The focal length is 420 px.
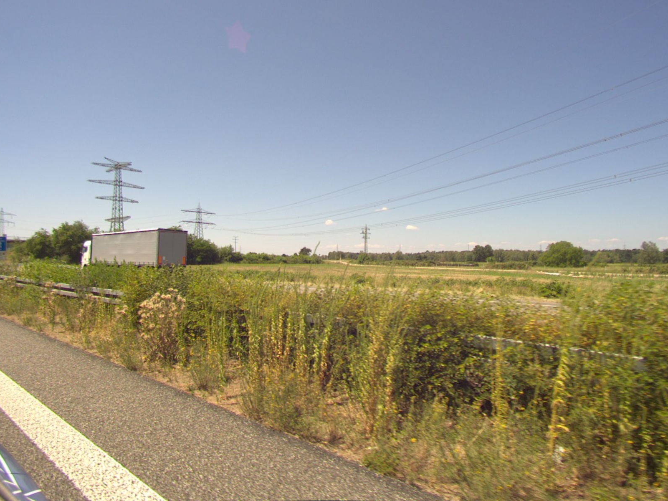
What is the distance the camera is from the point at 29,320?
365 inches

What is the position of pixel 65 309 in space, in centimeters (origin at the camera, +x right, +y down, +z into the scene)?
(-645, 137, 994)

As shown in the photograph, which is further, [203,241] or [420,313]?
[203,241]

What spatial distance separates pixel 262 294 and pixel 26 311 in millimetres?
7525

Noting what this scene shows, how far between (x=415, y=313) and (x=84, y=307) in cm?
865

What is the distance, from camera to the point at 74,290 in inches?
401

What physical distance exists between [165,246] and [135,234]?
213 inches

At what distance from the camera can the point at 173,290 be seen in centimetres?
688

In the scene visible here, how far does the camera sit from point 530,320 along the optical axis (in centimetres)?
370

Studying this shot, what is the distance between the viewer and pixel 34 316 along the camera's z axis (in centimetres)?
1022

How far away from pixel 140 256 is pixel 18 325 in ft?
89.0

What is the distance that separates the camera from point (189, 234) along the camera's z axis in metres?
32.5

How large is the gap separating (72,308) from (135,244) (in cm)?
2766

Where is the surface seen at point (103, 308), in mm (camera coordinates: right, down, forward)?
(-5341, 1312, 9591)

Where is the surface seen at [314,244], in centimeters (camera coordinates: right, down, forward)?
(-21, -6, 430)

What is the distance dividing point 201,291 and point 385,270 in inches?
162

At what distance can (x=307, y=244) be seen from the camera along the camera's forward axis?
13.9ft

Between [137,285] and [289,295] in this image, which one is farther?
[137,285]

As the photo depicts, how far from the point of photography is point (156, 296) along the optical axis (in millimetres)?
7268

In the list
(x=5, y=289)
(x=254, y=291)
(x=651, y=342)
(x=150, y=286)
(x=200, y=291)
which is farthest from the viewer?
(x=5, y=289)

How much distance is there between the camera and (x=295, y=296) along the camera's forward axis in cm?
607

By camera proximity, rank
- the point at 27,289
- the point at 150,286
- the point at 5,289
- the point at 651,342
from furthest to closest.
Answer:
1. the point at 5,289
2. the point at 27,289
3. the point at 150,286
4. the point at 651,342

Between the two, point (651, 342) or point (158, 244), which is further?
point (158, 244)
